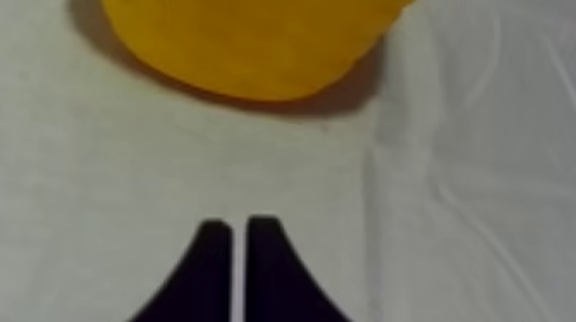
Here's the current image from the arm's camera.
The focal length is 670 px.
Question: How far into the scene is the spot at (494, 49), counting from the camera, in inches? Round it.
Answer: 17

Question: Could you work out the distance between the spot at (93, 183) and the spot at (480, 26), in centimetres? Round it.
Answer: 29

